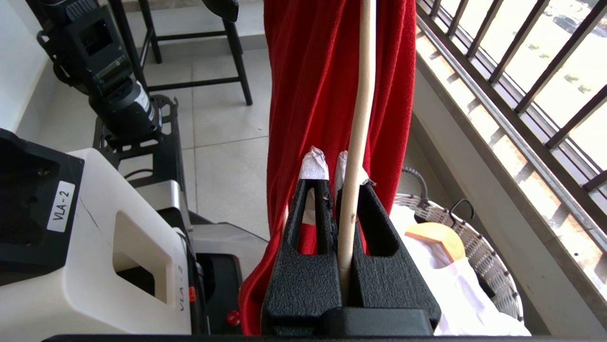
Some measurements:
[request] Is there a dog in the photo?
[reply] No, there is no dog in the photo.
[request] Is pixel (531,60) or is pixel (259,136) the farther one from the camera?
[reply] Pixel (259,136)
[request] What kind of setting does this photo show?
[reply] It shows a narrow balcony-like space with a tiled floor and a railing along one side.
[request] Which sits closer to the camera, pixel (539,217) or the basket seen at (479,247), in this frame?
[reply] The basket seen at (479,247)
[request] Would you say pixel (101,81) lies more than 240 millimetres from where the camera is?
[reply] Yes
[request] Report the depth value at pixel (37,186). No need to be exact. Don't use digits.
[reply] Two hundred twenty-two millimetres
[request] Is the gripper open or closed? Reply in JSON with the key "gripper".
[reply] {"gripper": "closed"}
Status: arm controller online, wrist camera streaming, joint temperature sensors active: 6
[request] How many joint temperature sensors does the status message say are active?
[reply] The status message says 6 joint temperature sensors are active.
